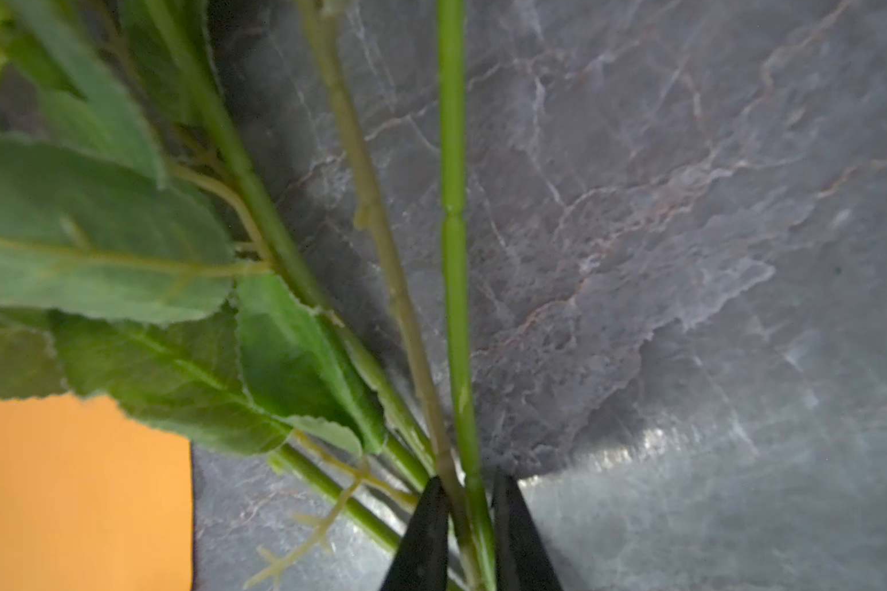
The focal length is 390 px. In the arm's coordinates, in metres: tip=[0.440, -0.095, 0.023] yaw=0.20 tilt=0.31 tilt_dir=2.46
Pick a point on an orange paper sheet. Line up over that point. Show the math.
Orange paper sheet: pixel (52, 492)
Spot straight below the gripper: (467, 485)
Gap right in the picture: about -0.154 m
Gap up in the picture: about -0.031 m
Picture right, in the arm's axes = (cos(yaw), sin(yaw)) = (cos(0.20), sin(0.20)) = (0.980, 0.199)
Picture up, in the arm's axes = (-sin(yaw), cos(yaw)) = (-0.199, 0.980)
Move = gap right * picture right + gap up * picture up = -0.154 * (0.980, 0.199) + (-0.031) * (-0.199, 0.980) = (-0.145, -0.061) m
Target = tip + move = (0.440, -0.095) + (-0.145, -0.061) = (0.295, -0.156) m
Distance to move = sqrt((-0.145)^2 + (-0.061)^2) = 0.157 m
Already lined up (within 0.02 m)? 0.157 >= 0.02, so no
